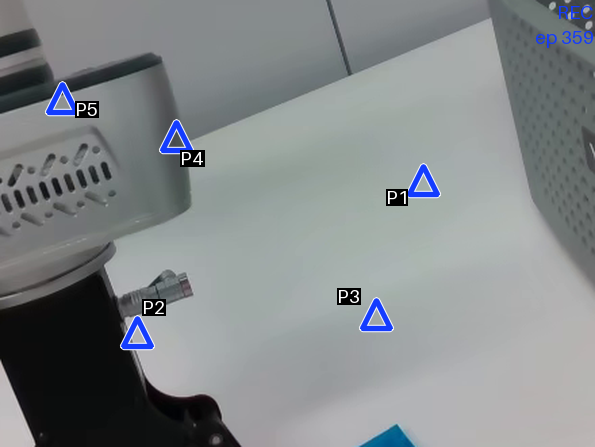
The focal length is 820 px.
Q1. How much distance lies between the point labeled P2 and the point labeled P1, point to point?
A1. 22.0 cm

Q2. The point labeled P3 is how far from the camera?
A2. 47.2 cm

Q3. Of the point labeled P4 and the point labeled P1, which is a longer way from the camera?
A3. The point labeled P1

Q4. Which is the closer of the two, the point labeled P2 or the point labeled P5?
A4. The point labeled P5

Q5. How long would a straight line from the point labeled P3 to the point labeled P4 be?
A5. 26.3 cm

